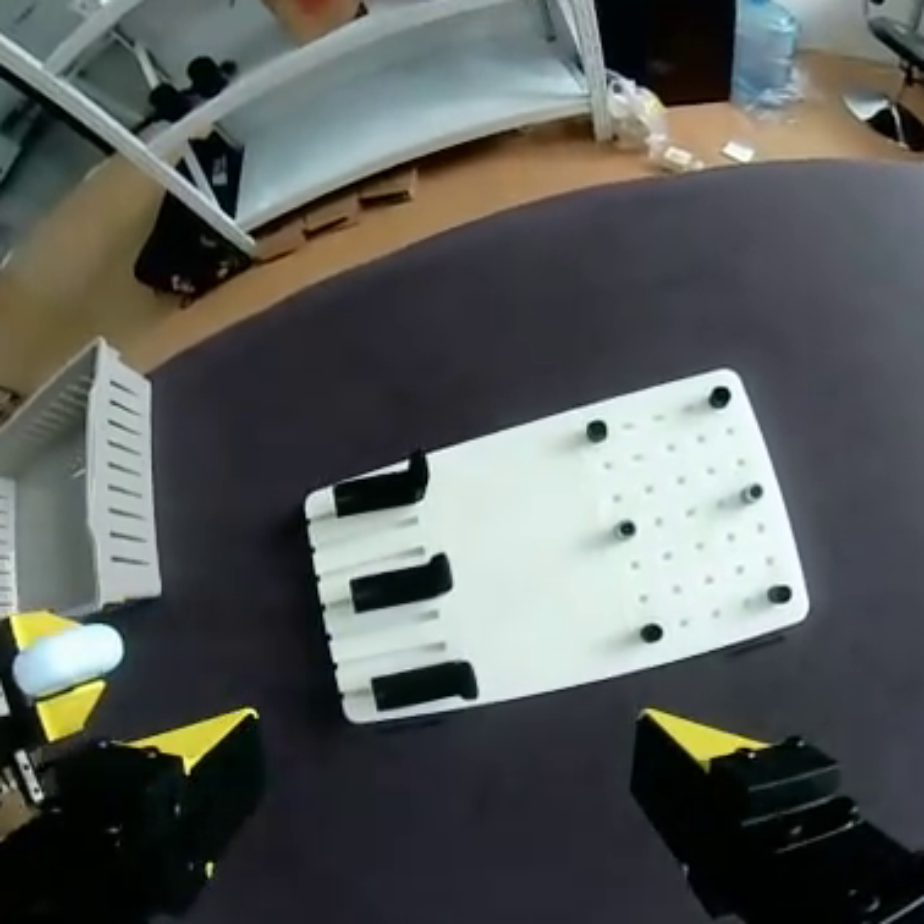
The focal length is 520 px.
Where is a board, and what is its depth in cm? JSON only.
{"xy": [690, 521], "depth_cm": 27.9}
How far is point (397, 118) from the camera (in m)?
1.14
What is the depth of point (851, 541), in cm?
25.4
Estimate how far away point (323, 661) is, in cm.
33.9
